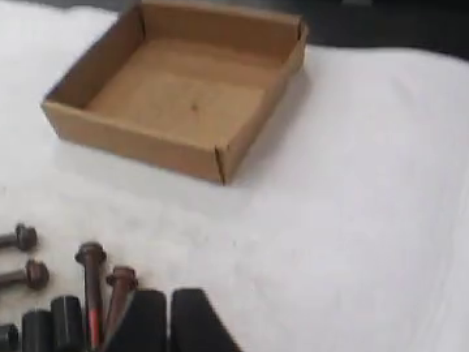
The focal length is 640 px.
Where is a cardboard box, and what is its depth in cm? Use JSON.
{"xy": [176, 89], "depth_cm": 51.9}
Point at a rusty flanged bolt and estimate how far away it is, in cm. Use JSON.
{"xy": [121, 278], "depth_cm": 38.7}
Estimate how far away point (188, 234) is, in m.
0.419
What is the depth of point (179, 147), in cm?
43.0
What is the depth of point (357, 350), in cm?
34.6
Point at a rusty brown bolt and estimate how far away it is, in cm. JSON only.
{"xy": [34, 274], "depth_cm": 39.9}
